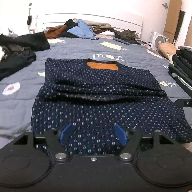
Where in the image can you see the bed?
(16,106)

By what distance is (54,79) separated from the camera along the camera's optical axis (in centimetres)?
32.5

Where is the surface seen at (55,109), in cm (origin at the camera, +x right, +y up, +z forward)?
(-9.2, -3.0, 23.6)

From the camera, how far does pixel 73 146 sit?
191 millimetres

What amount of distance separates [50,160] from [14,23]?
8.252 feet

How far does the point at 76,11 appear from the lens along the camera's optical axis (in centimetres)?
142.1

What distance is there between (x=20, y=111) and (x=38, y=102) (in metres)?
0.071

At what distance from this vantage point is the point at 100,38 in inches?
47.52

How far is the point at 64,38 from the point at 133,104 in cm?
98.9

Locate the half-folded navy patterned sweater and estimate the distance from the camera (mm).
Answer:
(98, 94), 323 mm

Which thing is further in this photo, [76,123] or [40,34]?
[40,34]

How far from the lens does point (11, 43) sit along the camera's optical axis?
45.0 cm

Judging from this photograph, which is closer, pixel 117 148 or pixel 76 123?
pixel 117 148

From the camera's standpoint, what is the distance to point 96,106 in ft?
0.902

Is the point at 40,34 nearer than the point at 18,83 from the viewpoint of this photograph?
No

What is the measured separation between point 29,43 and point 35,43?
0.148ft

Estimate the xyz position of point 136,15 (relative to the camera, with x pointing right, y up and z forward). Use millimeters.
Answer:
(743, 1481, 1526)

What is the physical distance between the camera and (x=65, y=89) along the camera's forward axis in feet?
1.000

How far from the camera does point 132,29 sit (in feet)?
5.488
